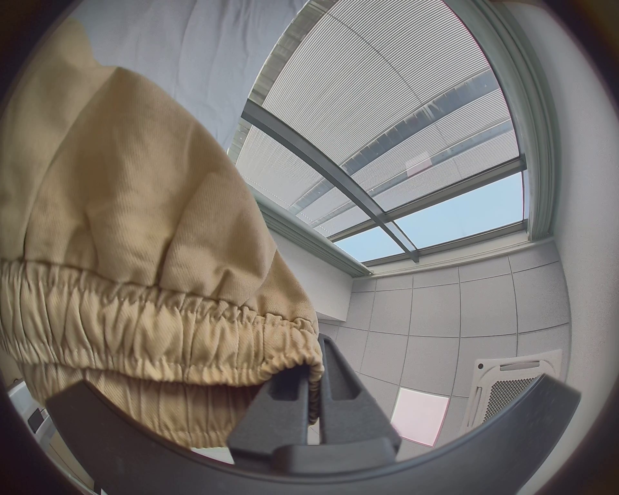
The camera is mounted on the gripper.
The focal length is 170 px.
What distance separates the surface at x=437, y=365 from the surface at x=461, y=290?
about 0.88 m
Tell me how far into the scene the surface at x=327, y=120 sits, measured from the camera.
about 1.04 m
closest to cam between the surface at x=383, y=257 and the surface at x=461, y=290?
the surface at x=461, y=290
